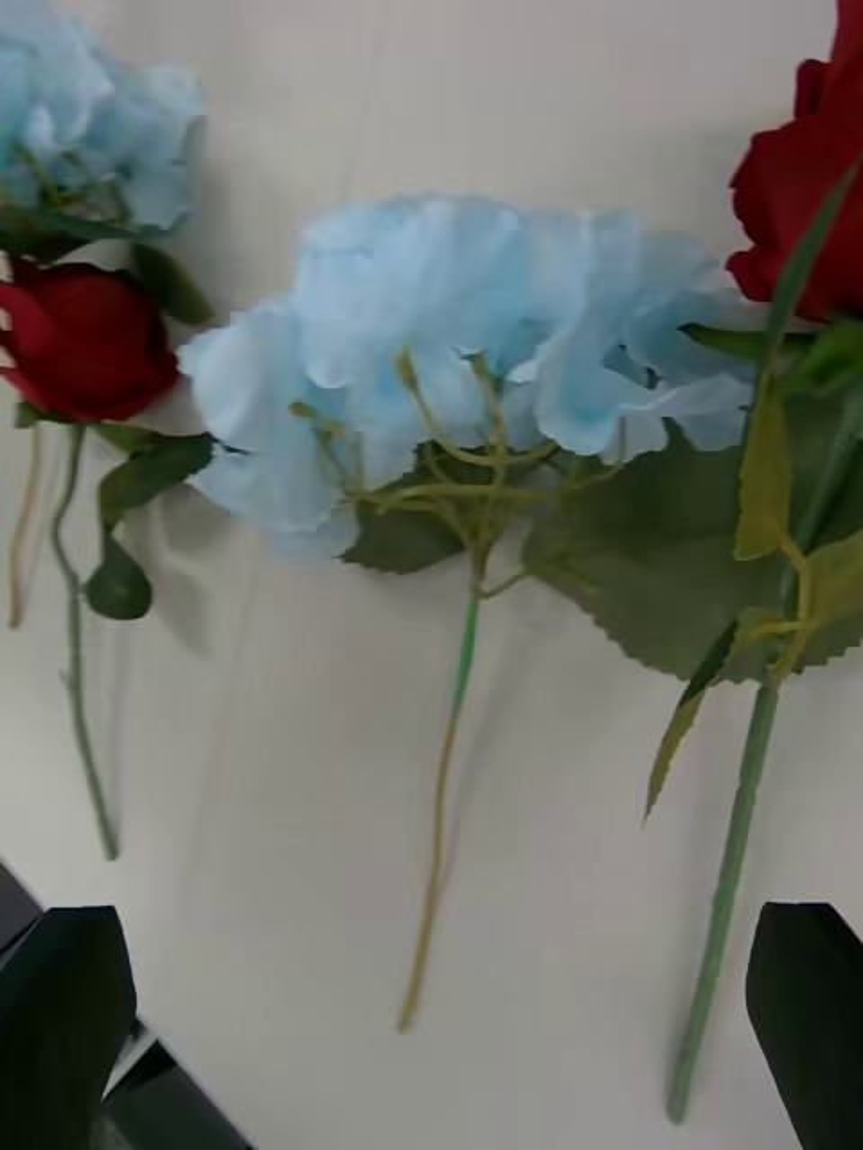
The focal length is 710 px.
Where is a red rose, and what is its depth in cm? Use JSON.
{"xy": [72, 342], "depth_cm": 27.7}
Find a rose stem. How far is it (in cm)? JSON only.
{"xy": [99, 813], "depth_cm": 39.8}
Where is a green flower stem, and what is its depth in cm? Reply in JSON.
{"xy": [468, 640], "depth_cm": 23.1}
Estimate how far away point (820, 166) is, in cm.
13.1
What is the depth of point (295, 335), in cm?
18.2
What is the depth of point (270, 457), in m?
0.196
